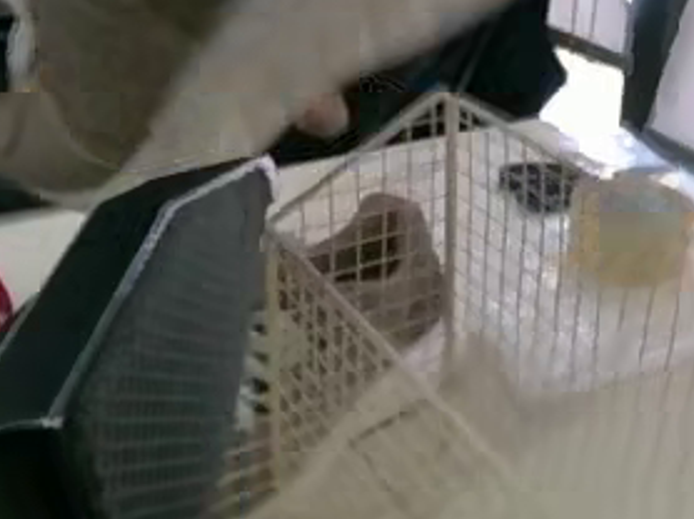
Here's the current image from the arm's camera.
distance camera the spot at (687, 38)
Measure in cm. 108.4
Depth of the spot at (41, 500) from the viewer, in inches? 2.7
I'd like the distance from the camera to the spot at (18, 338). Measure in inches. 2.9
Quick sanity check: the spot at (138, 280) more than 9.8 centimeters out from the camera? no
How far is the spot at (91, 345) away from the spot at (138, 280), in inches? 0.3
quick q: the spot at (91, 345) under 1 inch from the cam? no
